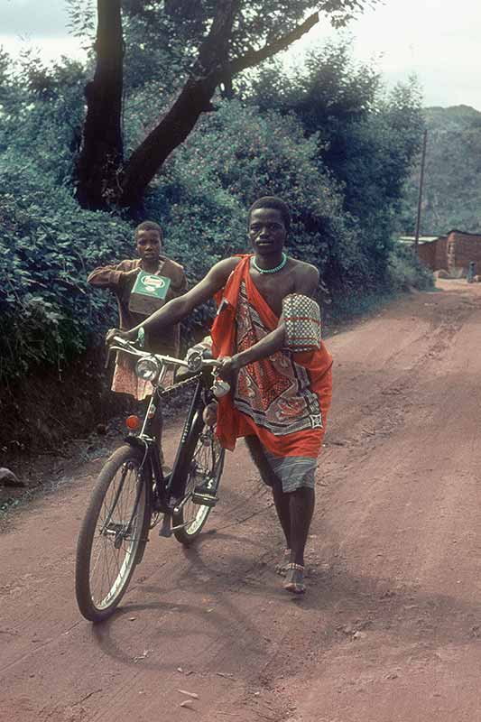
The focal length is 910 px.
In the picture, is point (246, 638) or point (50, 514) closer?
point (246, 638)

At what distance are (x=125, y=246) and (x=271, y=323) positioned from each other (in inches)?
240

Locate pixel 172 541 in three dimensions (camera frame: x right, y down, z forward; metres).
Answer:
(-0.43, 1.15, 5.84)

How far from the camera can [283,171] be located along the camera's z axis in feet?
62.7

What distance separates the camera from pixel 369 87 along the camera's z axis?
79.5ft

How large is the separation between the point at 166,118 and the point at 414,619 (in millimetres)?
9448

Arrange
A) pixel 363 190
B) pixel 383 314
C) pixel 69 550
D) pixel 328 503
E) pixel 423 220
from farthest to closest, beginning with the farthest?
pixel 423 220 > pixel 363 190 > pixel 383 314 > pixel 328 503 > pixel 69 550

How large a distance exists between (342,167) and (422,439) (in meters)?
16.8

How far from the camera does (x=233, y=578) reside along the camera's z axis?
17.1ft

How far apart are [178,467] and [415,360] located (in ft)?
29.9

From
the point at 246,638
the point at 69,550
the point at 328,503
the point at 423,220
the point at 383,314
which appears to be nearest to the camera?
the point at 246,638

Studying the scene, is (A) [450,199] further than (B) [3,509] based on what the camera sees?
Yes

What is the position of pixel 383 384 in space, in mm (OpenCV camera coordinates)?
(1816, 305, 11594)

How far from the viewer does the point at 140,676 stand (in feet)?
13.0

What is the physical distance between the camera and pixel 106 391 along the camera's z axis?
9367 millimetres

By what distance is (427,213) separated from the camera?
74.2 m

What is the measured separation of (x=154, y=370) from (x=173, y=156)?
11414 millimetres

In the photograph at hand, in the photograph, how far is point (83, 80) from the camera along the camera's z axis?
1700 cm

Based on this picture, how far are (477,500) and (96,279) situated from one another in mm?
3260

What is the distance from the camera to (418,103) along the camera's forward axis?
2838 cm

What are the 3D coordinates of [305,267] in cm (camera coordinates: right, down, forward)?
(35, -51, 493)

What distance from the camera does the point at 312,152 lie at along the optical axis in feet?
67.5

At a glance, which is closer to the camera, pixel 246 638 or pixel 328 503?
pixel 246 638
